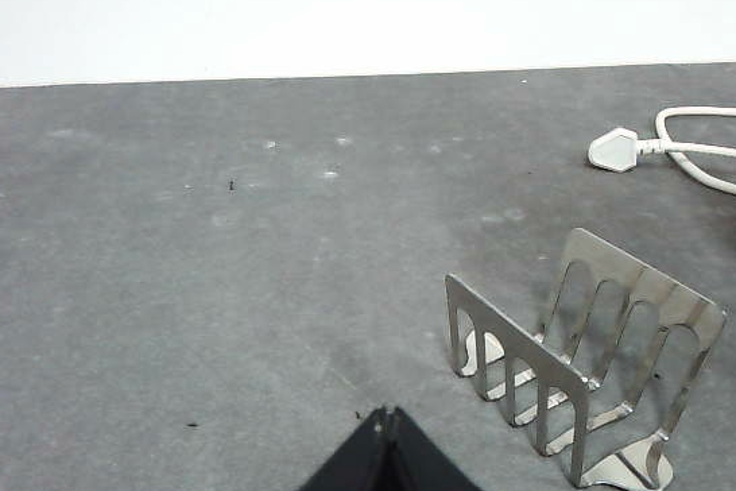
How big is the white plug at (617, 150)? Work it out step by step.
Real size ~ 3.6 cm
Edges: (589, 150), (636, 150)
Size in pixels = 636 - 589 = 47 px
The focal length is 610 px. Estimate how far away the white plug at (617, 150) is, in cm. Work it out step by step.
Distance from the camera = focal length * real size / size in pixels = 610 * 3.6 / 47 = 46.7 cm
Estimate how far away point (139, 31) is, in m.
0.64
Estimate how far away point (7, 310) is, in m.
0.33
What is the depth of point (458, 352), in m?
0.30
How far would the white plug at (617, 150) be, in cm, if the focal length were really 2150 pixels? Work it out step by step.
Distance from the camera = focal length * real size / size in pixels = 2150 * 3.6 / 47 = 164.7 cm
